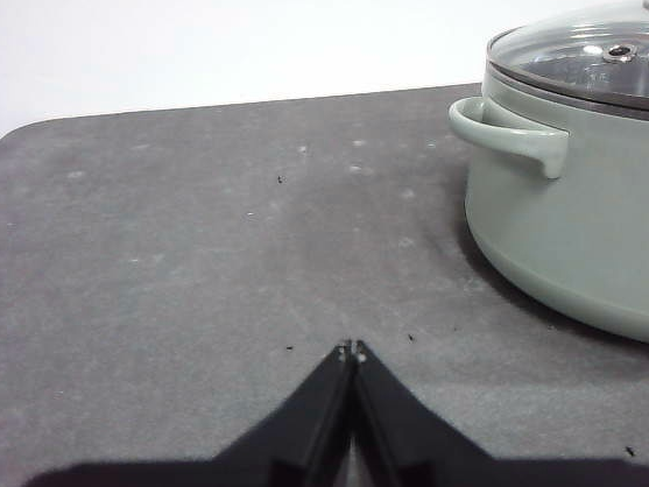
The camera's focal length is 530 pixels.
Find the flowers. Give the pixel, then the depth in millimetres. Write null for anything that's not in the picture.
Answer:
null
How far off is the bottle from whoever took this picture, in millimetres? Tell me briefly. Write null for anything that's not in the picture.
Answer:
null
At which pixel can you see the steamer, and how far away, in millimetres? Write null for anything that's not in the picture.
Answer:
(599,214), 253 mm
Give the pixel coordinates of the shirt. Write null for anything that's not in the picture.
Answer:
null
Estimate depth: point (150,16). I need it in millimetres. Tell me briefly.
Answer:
It's about 699 mm away.
